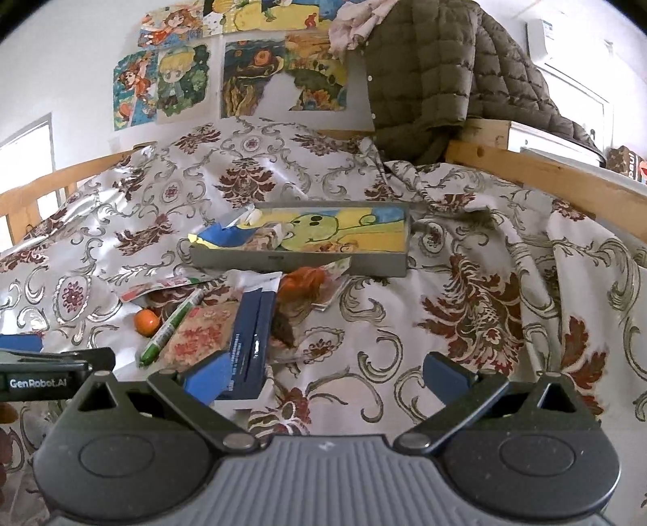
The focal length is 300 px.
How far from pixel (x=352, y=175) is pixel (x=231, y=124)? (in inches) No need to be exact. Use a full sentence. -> The straight-line distance between pixel (x=231, y=124) and pixel (x=352, y=175) is 18 inches.
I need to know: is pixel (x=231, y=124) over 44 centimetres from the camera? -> yes
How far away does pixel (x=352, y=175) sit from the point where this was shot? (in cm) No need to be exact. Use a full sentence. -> The z-distance from the camera to pixel (x=352, y=175) is 76 centimetres.
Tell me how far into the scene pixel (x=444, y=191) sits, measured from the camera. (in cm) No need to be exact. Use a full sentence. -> From where the picture was taken, pixel (x=444, y=191) is about 58 centimetres away.
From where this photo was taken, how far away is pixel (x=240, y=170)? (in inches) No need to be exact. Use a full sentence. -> The distance between the lens and pixel (x=240, y=170) is 28 inches.
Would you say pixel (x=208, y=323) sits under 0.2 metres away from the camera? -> no
